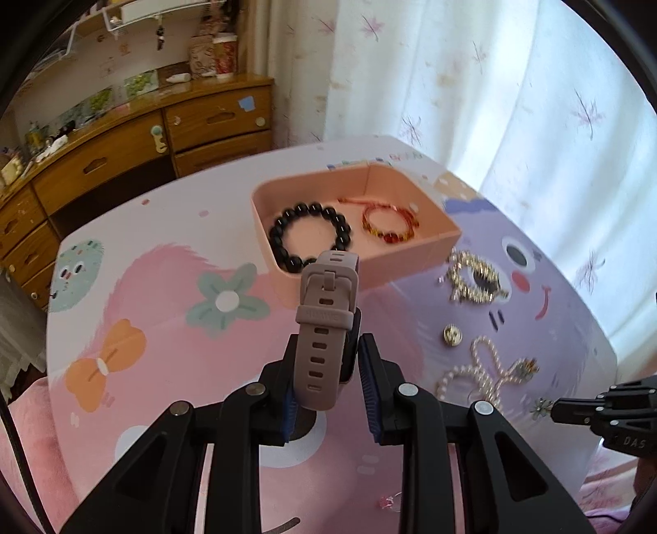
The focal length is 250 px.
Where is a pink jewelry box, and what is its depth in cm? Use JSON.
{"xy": [308, 236], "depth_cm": 25.4}
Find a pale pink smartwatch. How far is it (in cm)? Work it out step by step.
Position in the image: (329, 282)
Edge pixels: (300, 326), (347, 333)
Size in pixels = sqrt((347 - 300)**2 + (333 - 326)**2) = 48 px
Actual size ~ 1.6 cm
Distance = focal length * actual size / size in pixels = 250 * 1.6 / 48 = 8.3 cm
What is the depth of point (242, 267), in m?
0.23
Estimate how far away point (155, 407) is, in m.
0.14
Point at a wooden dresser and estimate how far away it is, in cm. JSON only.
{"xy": [199, 125], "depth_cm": 57.5}
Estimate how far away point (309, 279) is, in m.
0.09
